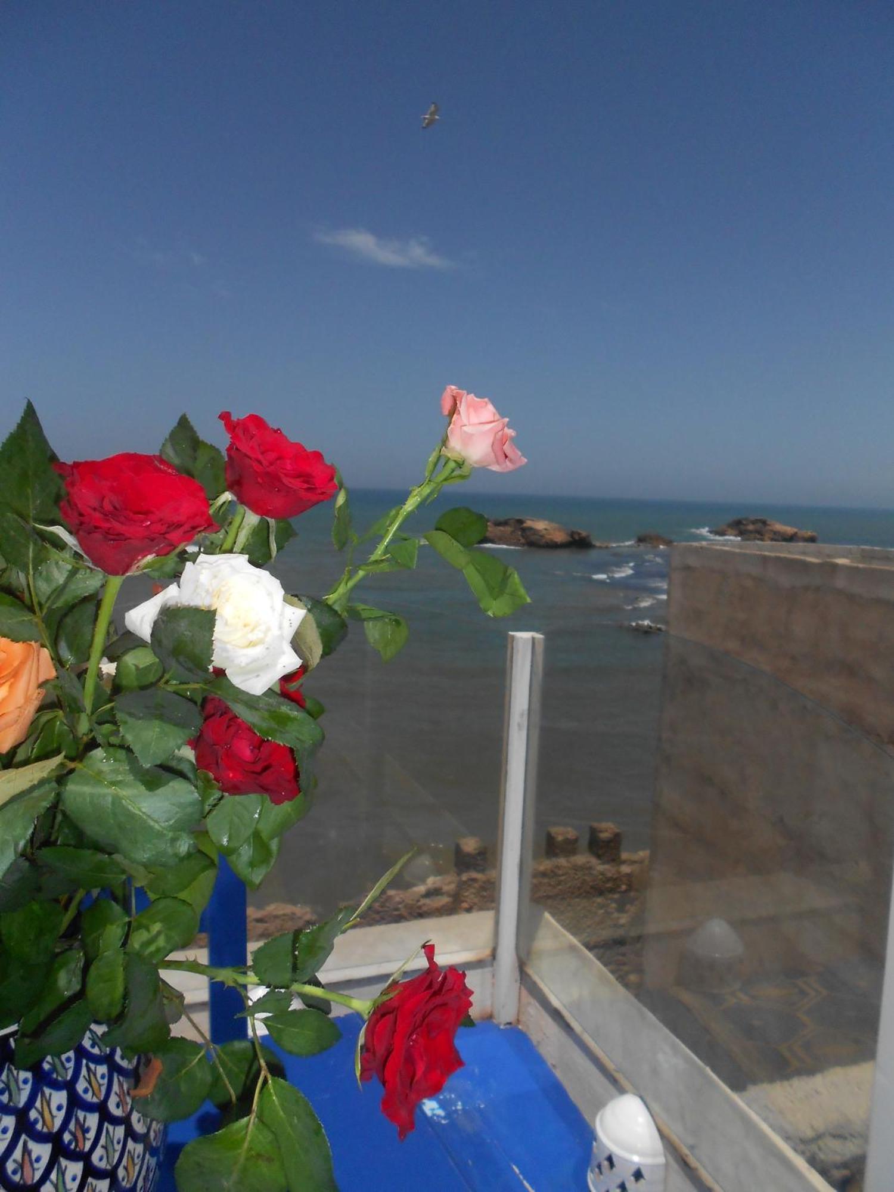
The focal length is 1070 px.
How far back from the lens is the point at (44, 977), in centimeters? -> Close to 51.7 cm.
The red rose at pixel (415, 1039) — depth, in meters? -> 0.509 m from the camera.
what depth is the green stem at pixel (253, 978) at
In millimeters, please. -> Somewhere near 558 mm.
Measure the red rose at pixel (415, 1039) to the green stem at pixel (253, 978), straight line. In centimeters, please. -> It's about 9.9 cm.
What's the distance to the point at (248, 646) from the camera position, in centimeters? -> Approximately 49.5 cm.
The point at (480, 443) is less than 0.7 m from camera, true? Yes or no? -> yes
